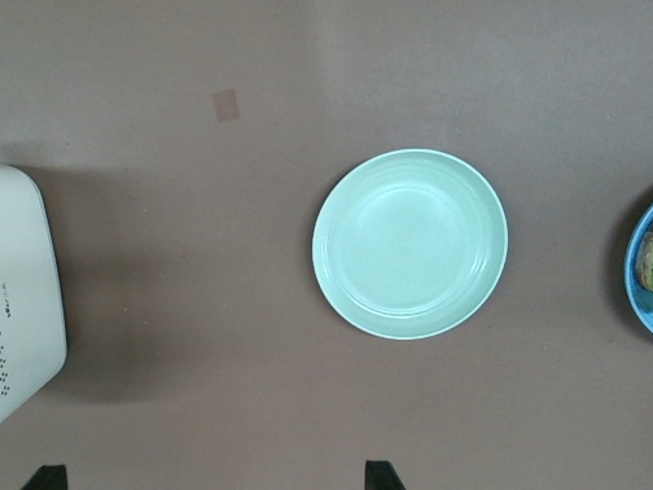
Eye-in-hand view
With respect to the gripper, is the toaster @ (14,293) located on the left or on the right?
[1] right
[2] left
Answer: [2]
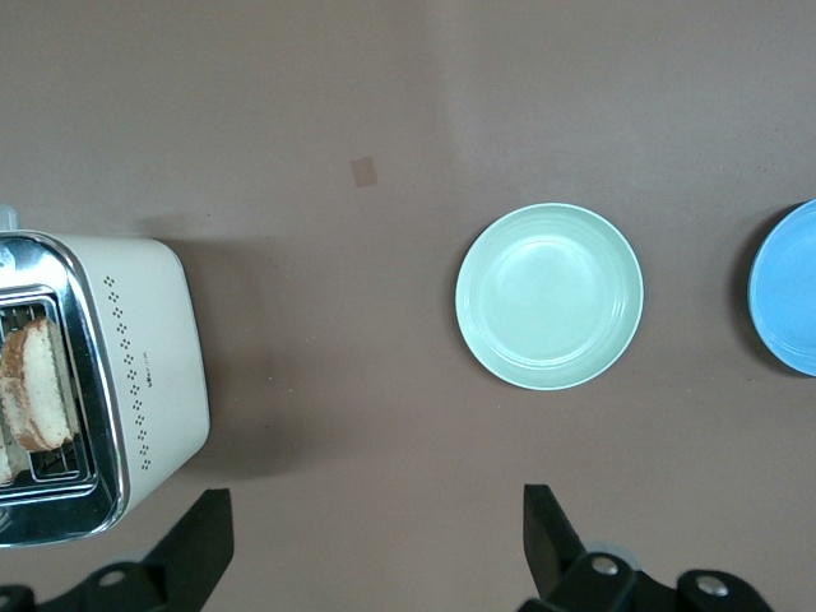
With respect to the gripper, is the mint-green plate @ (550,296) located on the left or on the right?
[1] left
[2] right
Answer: [2]
